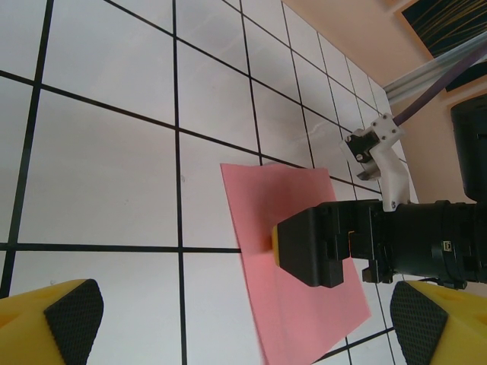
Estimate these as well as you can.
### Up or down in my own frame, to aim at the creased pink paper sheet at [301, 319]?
Down.

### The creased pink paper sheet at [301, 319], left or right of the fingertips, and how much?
Right by 5.4 cm.

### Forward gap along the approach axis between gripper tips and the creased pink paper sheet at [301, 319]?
Approximately 12.7 cm.

